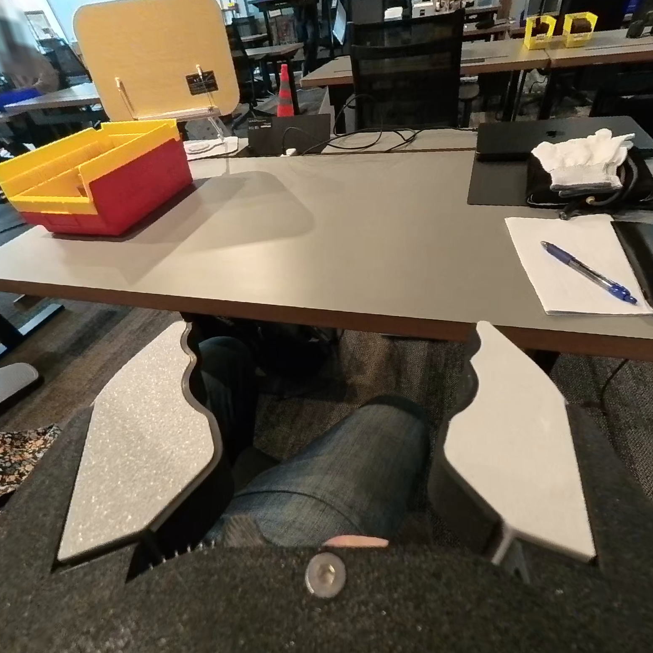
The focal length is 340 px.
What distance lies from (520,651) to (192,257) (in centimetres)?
60.8

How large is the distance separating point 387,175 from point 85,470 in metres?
0.76

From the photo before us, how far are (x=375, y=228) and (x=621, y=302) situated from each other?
34.4cm

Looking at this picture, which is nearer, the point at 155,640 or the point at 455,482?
the point at 155,640

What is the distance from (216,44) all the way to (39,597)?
3.523ft

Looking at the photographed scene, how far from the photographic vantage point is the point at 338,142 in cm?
93.9

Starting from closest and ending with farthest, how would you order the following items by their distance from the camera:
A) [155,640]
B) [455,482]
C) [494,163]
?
[155,640] < [455,482] < [494,163]

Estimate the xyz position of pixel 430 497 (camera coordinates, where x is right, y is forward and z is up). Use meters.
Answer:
(0.024, 0.076, -0.040)

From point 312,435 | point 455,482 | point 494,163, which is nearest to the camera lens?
point 455,482

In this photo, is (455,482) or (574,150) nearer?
(455,482)

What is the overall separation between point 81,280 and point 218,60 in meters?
0.65

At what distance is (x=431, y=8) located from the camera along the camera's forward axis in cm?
173.1

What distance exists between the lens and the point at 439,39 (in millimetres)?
1289

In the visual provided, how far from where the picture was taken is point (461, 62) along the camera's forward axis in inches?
67.40

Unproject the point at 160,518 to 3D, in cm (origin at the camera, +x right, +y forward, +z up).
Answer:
(-3.0, 6.1, -3.5)

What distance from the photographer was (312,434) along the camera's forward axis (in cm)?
117.1

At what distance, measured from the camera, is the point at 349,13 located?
229.6 centimetres

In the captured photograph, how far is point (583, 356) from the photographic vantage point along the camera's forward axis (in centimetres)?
126.2

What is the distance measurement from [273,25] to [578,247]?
642.5 centimetres

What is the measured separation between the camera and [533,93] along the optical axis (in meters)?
3.70

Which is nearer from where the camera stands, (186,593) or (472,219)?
(186,593)

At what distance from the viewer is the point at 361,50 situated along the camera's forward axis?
1.40 metres

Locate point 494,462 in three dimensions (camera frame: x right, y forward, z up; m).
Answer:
(0.035, 0.068, -0.028)
